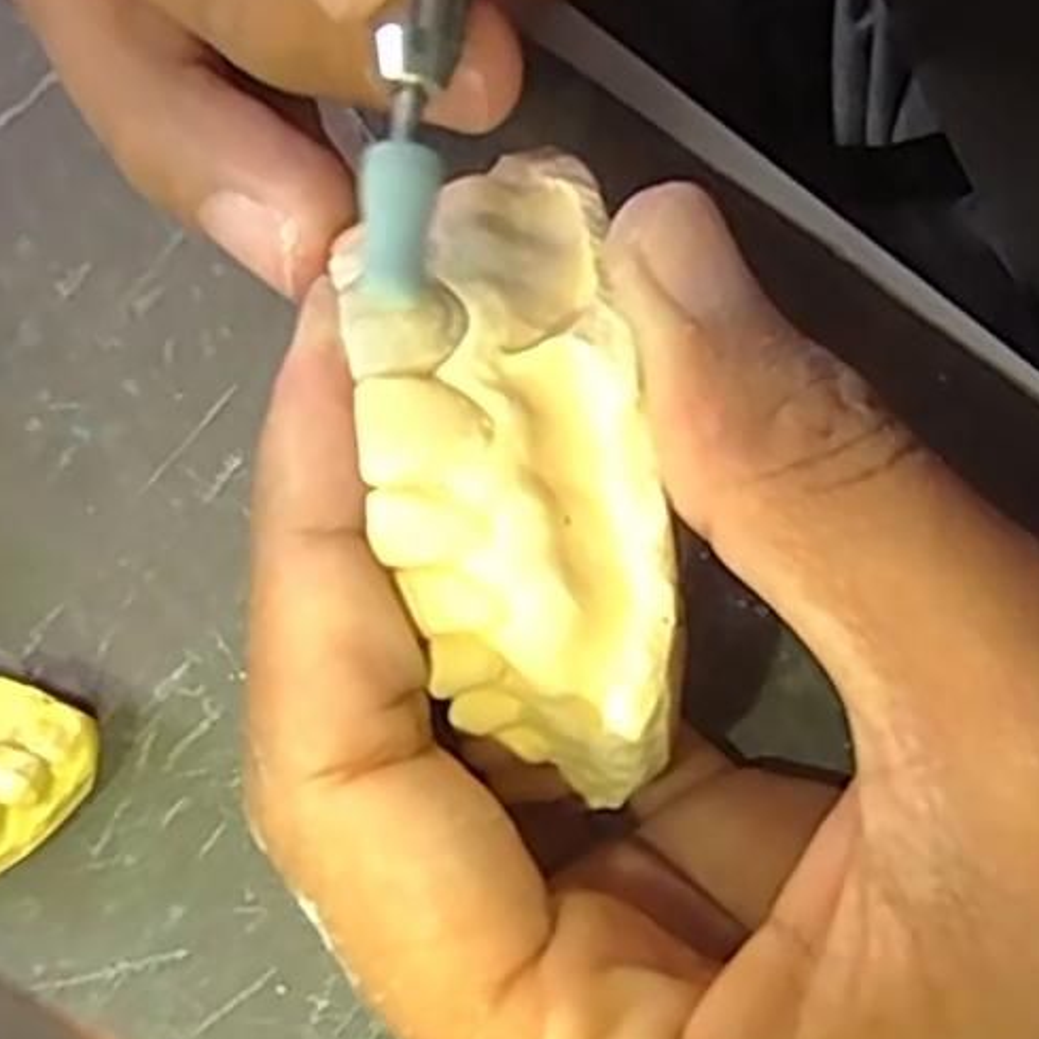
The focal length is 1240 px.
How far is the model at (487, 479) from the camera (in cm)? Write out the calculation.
Opposite edges: (461, 177), (599, 811)
Physical span ~ 5.8 cm
Span in the image = sqrt((599 - 461)**2 + (811 - 177)**2) = 649 px
Distance = focal length * physical span / span in the image = 1240 * 5.8 / 649 = 11.1 cm
